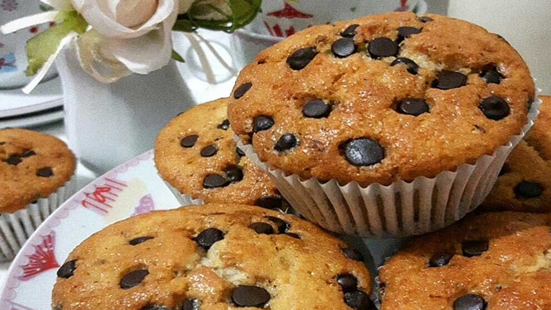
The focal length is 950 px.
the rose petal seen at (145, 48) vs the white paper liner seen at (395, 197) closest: The white paper liner.
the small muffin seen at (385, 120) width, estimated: 2.9 inches.
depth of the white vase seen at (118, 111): 12.4 inches.
